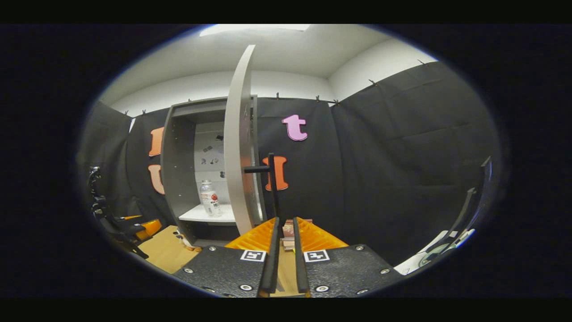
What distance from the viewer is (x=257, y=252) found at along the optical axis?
0.215ft

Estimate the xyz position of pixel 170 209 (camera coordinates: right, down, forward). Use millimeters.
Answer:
(-382, 167, 331)

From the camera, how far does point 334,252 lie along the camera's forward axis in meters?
0.06

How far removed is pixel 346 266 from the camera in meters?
0.05

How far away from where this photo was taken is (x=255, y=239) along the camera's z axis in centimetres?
9.0

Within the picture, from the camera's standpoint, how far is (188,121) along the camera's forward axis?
529 mm

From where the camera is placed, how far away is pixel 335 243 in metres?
0.08

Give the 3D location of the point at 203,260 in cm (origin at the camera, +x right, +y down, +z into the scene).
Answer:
(-4.6, 6.0, 5.1)

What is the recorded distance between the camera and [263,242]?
8.8cm

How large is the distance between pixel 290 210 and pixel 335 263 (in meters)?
0.89

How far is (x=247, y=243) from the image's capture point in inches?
3.20

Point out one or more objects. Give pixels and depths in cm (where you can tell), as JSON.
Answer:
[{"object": "door", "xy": [239, 143]}, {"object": "bottle", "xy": [208, 198], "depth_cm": 35.4}]
